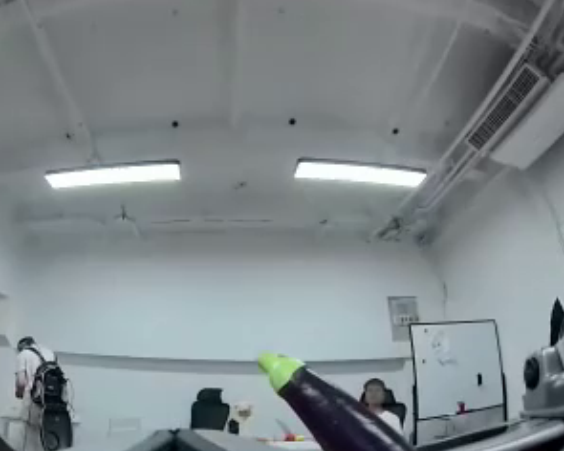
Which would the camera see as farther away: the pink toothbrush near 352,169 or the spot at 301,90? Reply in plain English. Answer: This image doesn't seem to have a pink toothbrush in it.
How long would a straight line from the white ceiling near 218,58 to the spot at 111,408 be? Reply in plain English. Answer: Estimated: 382 cm.
